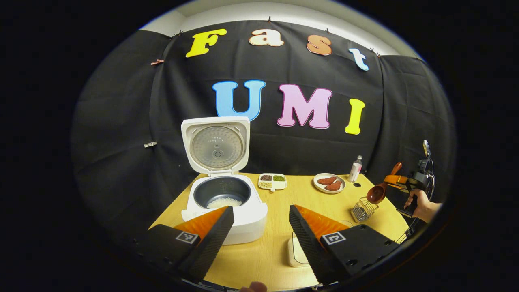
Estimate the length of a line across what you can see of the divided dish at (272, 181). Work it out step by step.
Real size ~ 16.3 cm
Opposite edges: (258, 182), (287, 183)
Size in pixels = sqrt((287 - 258)**2 + (183 - 182)**2) = 29 px
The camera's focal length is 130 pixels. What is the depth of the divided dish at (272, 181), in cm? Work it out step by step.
Distance from the camera = focal length * real size / size in pixels = 130 * 16.3 / 29 = 73.1 cm
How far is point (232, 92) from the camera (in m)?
0.71
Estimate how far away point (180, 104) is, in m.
0.72
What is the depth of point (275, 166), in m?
0.85
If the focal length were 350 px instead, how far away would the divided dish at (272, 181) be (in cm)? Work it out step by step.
Distance from the camera = focal length * real size / size in pixels = 350 * 16.3 / 29 = 196.7 cm
